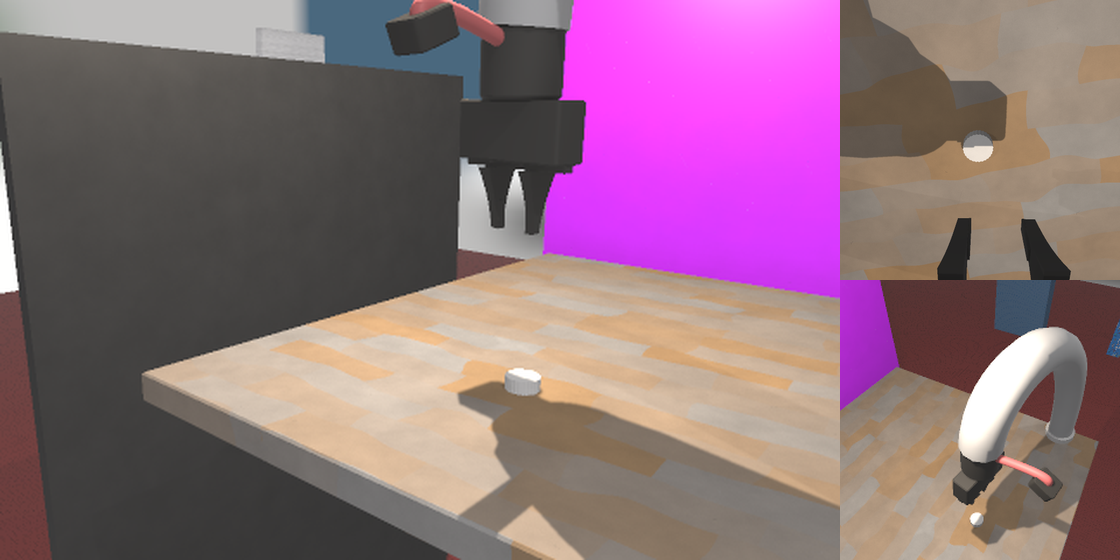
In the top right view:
In this image, the depth of the cap at (977, 146) is roughly 0.300 m.
The front-to-back separation from point (974, 108) back to point (888, 270) is 0.089 m.
Between point (1072, 250) and the cap at (977, 146), the distance is 0.199 m.
The image puts point (1072, 250) at a depth of 0.373 m.
